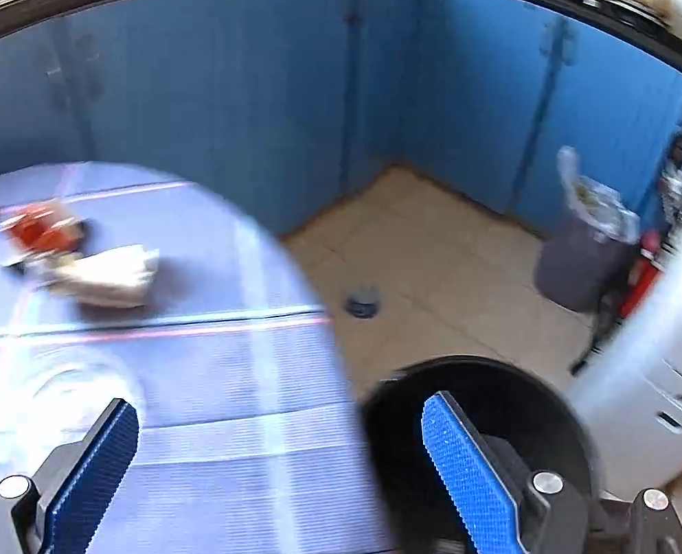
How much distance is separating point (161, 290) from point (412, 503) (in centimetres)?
38.0

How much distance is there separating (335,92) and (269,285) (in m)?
0.893

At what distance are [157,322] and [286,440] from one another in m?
0.111

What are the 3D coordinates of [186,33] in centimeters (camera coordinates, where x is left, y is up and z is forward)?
(24.7, 41.7, 59.5)

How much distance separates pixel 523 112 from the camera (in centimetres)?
113.3

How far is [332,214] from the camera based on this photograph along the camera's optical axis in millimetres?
1315

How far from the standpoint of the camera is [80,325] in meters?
0.235

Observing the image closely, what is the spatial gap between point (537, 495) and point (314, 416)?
0.157 meters

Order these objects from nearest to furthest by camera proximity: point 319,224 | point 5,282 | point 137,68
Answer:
point 5,282, point 137,68, point 319,224

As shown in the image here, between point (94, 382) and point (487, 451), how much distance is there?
215 mm

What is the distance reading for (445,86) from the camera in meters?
1.245

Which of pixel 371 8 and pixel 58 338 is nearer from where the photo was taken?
pixel 58 338

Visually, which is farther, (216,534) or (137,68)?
(137,68)

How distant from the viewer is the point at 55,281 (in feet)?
0.708

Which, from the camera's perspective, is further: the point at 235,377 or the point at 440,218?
the point at 440,218

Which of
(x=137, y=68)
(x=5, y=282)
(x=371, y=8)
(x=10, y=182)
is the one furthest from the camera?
(x=371, y=8)

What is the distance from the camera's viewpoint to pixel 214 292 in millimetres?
267

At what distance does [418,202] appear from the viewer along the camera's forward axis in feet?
4.646

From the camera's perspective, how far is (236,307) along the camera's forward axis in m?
0.259

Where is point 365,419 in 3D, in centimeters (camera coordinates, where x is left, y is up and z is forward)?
(-2.1, -11.1, 32.0)

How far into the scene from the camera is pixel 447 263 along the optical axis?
1.224m

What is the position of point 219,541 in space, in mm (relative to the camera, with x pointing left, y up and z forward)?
(52, -123, 162)

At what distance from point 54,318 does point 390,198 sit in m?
1.267
